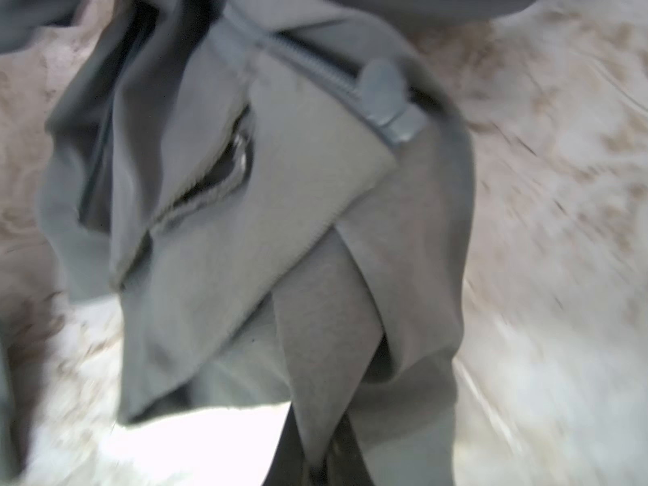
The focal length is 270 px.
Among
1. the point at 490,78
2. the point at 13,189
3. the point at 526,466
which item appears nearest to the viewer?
the point at 526,466

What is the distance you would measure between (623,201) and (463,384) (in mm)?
140

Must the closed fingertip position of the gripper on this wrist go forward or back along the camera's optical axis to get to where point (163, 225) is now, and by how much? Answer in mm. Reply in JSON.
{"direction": "forward", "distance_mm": 33}

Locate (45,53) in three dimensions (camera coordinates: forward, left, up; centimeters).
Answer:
(25.6, 27.0, 17.3)

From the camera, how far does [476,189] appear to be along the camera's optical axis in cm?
17.9

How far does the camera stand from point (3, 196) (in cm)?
23.9

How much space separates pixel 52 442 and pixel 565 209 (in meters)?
0.383

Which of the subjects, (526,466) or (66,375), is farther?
(66,375)

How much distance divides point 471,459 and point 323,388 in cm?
14.2

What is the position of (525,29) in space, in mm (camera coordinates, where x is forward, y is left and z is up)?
(189, -139, 138)

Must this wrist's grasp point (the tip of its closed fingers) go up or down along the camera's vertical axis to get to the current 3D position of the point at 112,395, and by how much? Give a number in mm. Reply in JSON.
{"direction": "down", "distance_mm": 54}

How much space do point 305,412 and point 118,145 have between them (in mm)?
149

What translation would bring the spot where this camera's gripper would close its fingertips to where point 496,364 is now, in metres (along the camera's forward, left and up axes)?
(0.070, -0.105, -0.018)

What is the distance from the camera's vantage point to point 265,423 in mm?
179

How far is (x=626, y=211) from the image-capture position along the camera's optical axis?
0.165m

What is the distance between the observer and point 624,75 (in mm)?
176

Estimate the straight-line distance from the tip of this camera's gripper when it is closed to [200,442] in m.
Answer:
0.142

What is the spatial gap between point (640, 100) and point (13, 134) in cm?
49.5

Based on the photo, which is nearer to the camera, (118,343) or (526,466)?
(526,466)

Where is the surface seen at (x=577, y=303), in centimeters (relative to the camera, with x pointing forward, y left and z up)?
(16.3, -14.8, -3.3)

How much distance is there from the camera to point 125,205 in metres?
0.135

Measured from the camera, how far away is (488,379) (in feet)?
0.538

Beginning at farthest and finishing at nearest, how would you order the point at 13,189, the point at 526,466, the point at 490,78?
the point at 13,189, the point at 490,78, the point at 526,466

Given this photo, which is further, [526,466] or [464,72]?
[464,72]

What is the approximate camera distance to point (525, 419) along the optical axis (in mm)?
159

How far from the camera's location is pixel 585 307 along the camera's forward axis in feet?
0.531

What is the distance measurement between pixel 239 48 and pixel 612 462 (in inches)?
10.77
